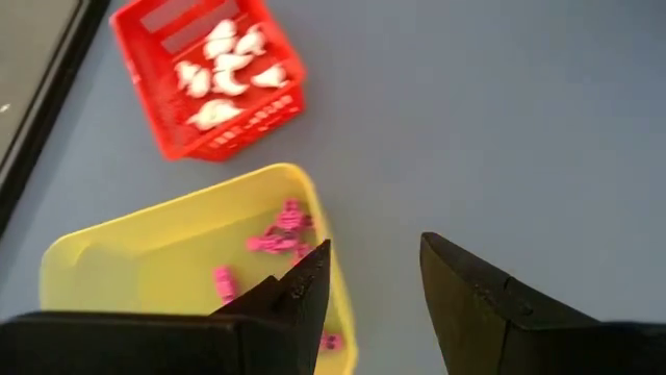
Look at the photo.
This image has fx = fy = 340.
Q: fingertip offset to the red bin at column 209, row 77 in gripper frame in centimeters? Left 12.4 centimeters, then up 4.8 centimeters, then forward 21.9 centimeters.
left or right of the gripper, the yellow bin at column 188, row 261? Left.
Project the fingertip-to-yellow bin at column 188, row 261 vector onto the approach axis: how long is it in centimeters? About 13.4 centimeters.
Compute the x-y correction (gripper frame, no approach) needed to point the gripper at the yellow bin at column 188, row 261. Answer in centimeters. Left 12.7 centimeters, then down 8.8 centimeters.
